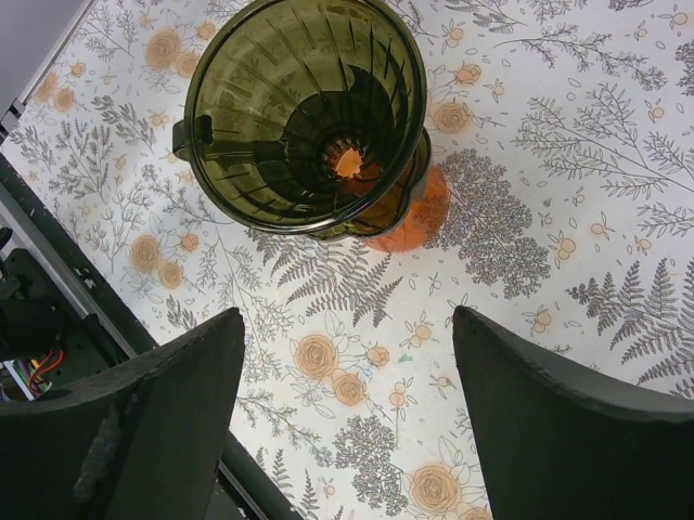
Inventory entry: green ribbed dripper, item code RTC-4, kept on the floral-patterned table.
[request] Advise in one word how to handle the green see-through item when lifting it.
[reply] Gently
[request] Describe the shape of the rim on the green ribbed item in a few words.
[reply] Round, like a ring
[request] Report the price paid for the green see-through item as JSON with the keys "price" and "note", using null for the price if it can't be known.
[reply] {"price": null, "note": "The price can't be told from the photo."}
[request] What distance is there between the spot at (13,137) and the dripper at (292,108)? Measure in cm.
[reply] 48.4
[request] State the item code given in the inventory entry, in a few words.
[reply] Item code RTC-4
